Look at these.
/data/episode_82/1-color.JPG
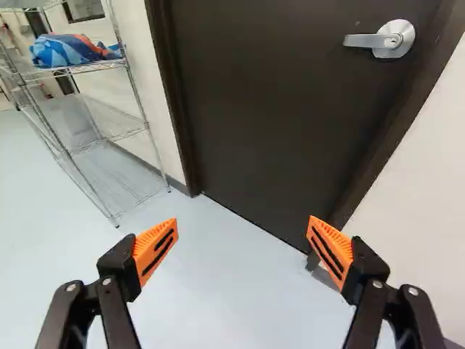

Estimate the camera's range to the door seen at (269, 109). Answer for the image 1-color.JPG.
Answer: ~661 millimetres
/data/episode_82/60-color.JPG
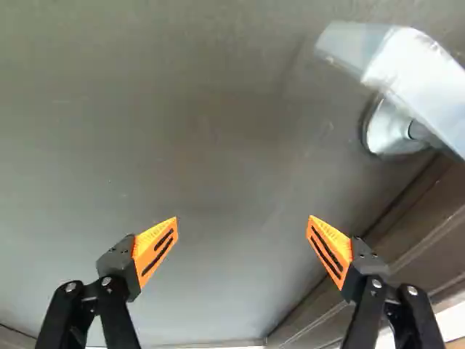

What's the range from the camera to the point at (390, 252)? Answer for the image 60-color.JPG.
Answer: ~217 millimetres
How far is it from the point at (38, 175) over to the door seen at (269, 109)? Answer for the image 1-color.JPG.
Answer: ~2117 millimetres
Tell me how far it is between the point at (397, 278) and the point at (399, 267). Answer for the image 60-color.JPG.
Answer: ~15 millimetres
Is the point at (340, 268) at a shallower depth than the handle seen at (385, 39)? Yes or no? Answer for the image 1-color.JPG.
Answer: yes
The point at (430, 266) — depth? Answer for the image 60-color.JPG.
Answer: ~176 millimetres
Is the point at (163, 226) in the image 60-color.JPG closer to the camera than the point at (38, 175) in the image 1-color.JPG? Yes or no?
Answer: yes
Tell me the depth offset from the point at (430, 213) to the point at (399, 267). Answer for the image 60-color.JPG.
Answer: ~31 millimetres
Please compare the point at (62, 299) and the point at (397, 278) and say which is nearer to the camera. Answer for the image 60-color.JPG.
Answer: the point at (62, 299)
